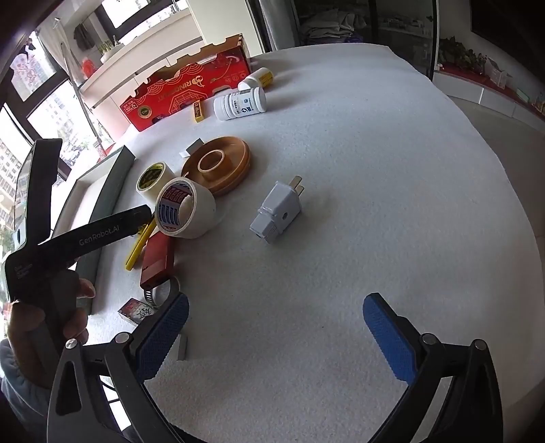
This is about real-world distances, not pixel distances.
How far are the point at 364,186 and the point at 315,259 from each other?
7.9cm

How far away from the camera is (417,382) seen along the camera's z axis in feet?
0.138

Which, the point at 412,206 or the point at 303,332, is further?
the point at 412,206

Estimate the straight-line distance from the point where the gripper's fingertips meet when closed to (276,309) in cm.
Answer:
2.0

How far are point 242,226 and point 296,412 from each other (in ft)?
0.501

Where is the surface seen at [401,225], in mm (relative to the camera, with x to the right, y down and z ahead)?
(100, -6, 145)

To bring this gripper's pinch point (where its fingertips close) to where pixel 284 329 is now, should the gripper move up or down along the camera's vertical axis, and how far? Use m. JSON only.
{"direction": "down", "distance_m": 0.029}

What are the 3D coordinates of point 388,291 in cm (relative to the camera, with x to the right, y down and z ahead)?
(7.8, 4.1, 12.7)

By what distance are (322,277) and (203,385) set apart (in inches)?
4.85

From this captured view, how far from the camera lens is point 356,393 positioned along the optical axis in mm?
100

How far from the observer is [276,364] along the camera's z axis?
0.122 metres

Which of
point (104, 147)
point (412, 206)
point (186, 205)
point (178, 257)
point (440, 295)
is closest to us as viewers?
point (440, 295)

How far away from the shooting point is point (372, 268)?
0.137 metres

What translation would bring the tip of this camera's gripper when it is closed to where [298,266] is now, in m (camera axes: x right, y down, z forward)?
(0.016, -0.012, 0.022)

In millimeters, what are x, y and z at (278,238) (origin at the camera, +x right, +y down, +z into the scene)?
(3, 4, 165)

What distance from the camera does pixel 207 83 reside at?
1.034 ft

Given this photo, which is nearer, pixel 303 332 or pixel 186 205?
pixel 303 332

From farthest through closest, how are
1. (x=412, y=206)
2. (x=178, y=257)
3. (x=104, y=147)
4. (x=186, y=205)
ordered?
(x=104, y=147) → (x=186, y=205) → (x=178, y=257) → (x=412, y=206)

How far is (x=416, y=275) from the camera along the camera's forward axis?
125 millimetres

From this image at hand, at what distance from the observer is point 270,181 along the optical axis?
0.638 feet

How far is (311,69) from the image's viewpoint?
0.315m

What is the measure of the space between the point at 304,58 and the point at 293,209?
1.437 ft

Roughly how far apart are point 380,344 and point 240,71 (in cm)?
43.7

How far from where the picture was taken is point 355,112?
220 millimetres

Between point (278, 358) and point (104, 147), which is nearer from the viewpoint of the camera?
point (278, 358)

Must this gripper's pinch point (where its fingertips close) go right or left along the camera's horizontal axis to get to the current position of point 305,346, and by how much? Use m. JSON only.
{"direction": "right", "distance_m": 0.019}

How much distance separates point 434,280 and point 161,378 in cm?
23.3
